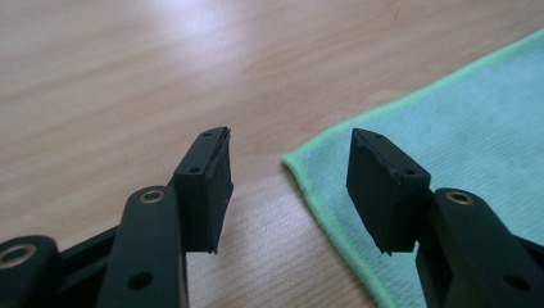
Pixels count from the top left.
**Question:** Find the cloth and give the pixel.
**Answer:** (462, 128)

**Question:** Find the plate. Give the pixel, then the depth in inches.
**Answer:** The camera can't see the plate from here.

